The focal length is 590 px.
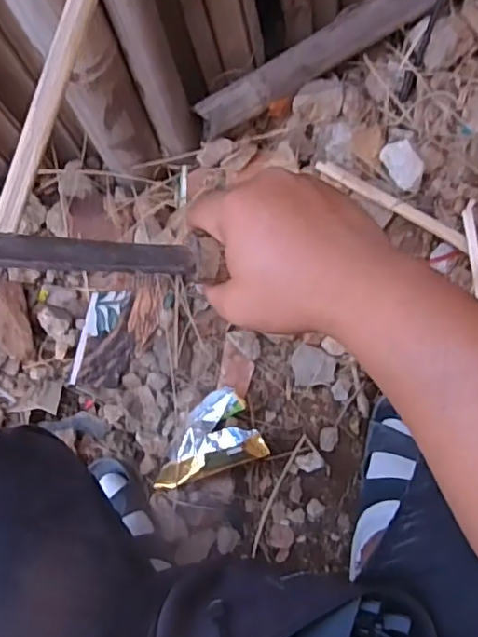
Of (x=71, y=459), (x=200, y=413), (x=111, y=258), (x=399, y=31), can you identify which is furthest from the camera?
(x=399, y=31)

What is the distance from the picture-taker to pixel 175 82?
72.4 centimetres

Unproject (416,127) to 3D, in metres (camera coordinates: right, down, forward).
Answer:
(0.211, -0.217, 0.791)

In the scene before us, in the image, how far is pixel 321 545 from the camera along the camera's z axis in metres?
0.71

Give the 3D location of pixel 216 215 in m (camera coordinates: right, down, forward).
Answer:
(-0.014, -0.053, 0.352)

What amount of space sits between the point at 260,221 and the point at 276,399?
0.46 metres

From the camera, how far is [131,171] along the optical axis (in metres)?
0.78

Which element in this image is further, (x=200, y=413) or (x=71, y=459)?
(x=200, y=413)

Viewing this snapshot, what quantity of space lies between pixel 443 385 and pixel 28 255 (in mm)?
227

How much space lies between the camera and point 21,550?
367mm

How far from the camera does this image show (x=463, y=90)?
0.79 m

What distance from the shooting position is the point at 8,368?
76.2cm

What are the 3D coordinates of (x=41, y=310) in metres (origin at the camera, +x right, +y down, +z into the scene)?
(-0.252, -0.002, 0.757)

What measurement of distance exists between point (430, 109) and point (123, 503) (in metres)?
0.60

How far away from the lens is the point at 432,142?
786 millimetres

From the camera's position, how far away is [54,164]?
81.3 centimetres

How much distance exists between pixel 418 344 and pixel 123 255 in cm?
17.3

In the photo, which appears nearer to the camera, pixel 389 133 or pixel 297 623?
pixel 297 623

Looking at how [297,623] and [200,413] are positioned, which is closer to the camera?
[297,623]

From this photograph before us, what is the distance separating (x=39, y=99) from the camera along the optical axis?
13.71 inches

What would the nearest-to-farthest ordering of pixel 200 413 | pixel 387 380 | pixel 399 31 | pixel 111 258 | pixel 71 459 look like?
pixel 387 380
pixel 111 258
pixel 71 459
pixel 200 413
pixel 399 31

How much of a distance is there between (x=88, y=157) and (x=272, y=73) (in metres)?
0.26

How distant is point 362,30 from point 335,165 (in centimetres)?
15.6
